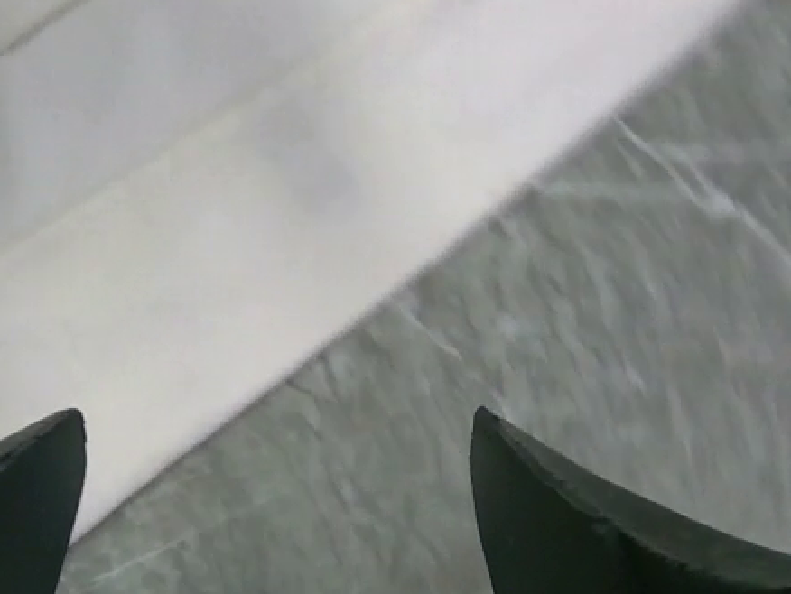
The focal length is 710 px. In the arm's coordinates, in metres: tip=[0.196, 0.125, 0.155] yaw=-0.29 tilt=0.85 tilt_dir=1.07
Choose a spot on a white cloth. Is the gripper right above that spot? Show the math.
White cloth: at (170, 192)
Spot straight below the gripper: (206, 367)
Error right in the picture ~ -0.015 m
Error up in the picture ~ 0.072 m
Picture right, in the arm's axes = (cos(yaw), sin(yaw)) = (cos(-0.29), sin(-0.29)) = (0.958, -0.286)
Picture up, in the arm's axes = (-sin(yaw), cos(yaw)) = (0.286, 0.958)
Move = error right * picture right + error up * picture up = -0.015 * (0.958, -0.286) + 0.072 * (0.286, 0.958) = (0.006, 0.073) m
Goal = tip + move = (0.196, 0.125) + (0.006, 0.073) = (0.202, 0.198) m
Length of the move = sqrt(0.006**2 + 0.073**2) = 0.073 m
Lined up (within 0.02 m)? 0.073 >= 0.02, so no
